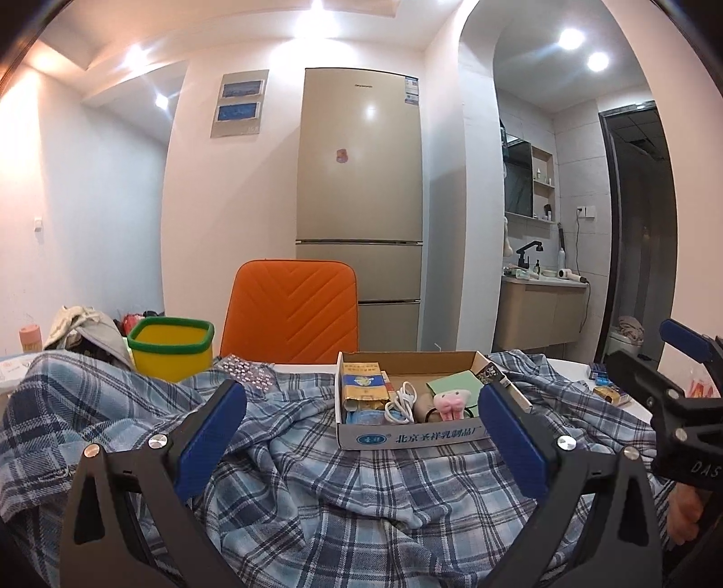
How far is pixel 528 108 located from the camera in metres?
1.55

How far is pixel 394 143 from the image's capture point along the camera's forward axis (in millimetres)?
1017

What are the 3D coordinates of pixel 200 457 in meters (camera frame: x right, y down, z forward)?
(-0.049, 0.048, 0.065)

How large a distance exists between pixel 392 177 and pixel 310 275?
2.028ft

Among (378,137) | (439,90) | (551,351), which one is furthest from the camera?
(551,351)

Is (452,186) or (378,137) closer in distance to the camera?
(378,137)

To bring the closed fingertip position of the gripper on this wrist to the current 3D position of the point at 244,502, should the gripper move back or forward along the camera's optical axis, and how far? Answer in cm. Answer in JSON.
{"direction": "forward", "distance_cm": 4.7}

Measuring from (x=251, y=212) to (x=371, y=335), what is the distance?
0.97 meters

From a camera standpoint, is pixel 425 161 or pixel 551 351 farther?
pixel 551 351

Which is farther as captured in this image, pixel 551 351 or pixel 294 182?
pixel 551 351

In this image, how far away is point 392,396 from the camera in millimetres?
344

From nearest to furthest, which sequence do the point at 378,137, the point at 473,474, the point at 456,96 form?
the point at 473,474 < the point at 378,137 < the point at 456,96

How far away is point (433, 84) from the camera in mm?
1327

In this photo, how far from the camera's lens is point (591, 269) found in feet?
4.91

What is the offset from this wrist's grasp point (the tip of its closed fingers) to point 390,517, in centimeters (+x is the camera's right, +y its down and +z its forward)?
(2.5, 13.7, 4.1)

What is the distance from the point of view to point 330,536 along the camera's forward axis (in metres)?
0.16

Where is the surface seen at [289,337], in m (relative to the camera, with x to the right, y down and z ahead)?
(-0.179, 0.090, 0.691)

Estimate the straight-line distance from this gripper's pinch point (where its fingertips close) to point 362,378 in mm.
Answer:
229

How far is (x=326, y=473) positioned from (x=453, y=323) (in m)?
1.25

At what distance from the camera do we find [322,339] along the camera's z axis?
0.68 metres

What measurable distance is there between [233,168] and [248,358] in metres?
1.24

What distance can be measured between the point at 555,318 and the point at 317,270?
1508 mm

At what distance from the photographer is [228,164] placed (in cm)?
135.9

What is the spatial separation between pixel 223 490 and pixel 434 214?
1636 millimetres

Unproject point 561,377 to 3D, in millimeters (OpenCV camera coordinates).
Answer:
(363, 136, 392)

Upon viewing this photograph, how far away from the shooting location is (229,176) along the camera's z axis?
1377mm

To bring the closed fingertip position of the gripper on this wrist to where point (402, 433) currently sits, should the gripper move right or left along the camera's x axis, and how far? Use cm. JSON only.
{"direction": "right", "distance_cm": 4.6}
